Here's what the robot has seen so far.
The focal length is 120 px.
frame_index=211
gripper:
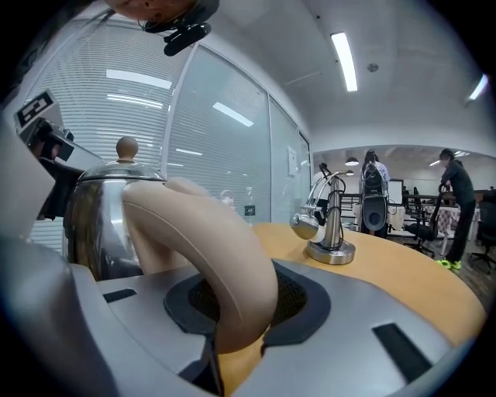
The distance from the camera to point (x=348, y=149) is 228.2 centimetres.
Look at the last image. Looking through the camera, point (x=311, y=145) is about 282.7 centimetres away.
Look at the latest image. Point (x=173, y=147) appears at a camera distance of 59.8 centimetres.
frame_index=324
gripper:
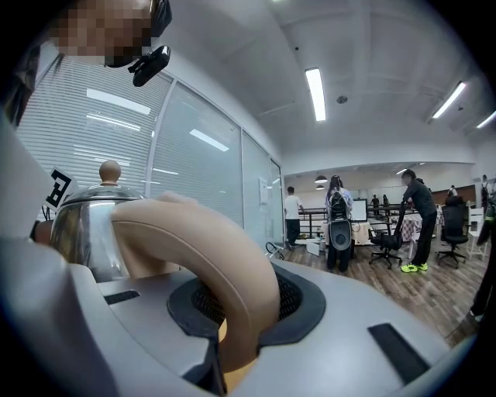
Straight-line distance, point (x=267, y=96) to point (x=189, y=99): 209.9 centimetres.
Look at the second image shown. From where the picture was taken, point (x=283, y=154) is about 340.0 centimetres away.
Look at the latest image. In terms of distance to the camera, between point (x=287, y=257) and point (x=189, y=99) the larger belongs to point (x=287, y=257).
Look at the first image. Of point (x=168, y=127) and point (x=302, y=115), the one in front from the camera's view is point (x=168, y=127).
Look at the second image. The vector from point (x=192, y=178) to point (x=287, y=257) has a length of 251.4 centimetres.
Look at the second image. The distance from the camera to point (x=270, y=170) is 251.7 centimetres.
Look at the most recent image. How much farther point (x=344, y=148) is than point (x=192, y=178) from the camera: 157.8 centimetres.
